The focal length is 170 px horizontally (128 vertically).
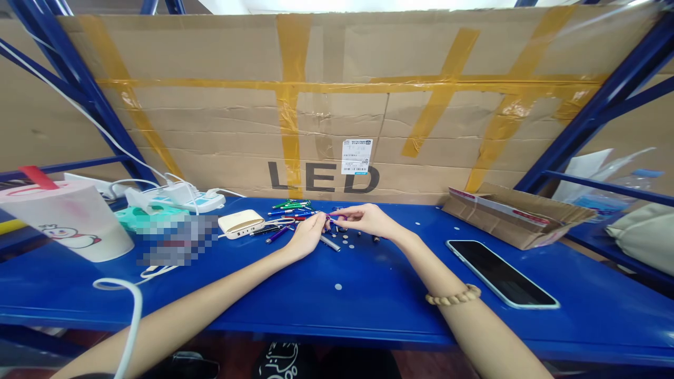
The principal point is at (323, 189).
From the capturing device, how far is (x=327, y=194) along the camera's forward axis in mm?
540

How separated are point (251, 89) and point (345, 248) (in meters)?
0.501

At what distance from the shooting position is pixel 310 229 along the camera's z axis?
295mm

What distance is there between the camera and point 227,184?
21.28 inches

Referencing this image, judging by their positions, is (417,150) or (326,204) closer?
(417,150)

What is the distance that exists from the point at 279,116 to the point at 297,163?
157 mm

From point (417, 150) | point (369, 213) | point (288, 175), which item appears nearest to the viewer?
point (369, 213)

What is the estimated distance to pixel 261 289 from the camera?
9.53 inches

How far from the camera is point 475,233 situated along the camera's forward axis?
15.78 inches

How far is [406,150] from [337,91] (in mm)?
247

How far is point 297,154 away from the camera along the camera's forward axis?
0.465m

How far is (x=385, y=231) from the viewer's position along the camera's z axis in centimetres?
26.6

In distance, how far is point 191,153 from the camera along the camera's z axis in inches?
18.90

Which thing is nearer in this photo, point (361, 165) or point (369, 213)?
point (369, 213)

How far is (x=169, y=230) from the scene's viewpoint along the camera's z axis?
1.088ft

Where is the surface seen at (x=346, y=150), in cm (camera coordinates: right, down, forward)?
(6.2, -14.0, 44.6)

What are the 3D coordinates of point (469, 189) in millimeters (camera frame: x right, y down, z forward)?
(445, -2, 505)

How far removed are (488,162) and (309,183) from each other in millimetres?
501

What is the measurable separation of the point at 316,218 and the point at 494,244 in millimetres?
414

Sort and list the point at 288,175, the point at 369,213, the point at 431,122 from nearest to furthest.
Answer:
the point at 369,213 < the point at 431,122 < the point at 288,175

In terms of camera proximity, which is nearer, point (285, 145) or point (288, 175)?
point (285, 145)

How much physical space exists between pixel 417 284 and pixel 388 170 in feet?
1.135

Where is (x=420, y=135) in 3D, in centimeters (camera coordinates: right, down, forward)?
(23.7, -17.8, 40.8)
